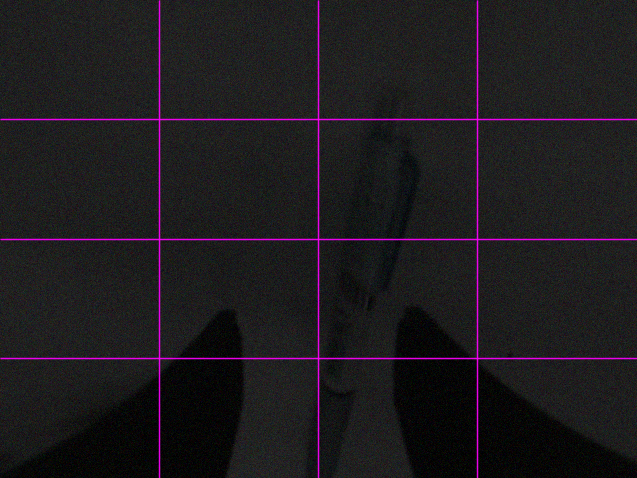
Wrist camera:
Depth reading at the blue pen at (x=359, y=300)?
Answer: 147 millimetres.
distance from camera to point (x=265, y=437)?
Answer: 182 millimetres.
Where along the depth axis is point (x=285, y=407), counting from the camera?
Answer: 176 millimetres.
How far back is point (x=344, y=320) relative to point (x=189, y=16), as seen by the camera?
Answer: 24 millimetres.
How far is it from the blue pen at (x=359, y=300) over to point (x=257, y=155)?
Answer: 52 millimetres.
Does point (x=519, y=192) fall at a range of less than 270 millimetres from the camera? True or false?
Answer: True.
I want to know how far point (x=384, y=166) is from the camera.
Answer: 133 millimetres.
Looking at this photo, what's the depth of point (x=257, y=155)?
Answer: 139 millimetres.
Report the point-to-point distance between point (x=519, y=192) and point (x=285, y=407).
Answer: 108 millimetres.
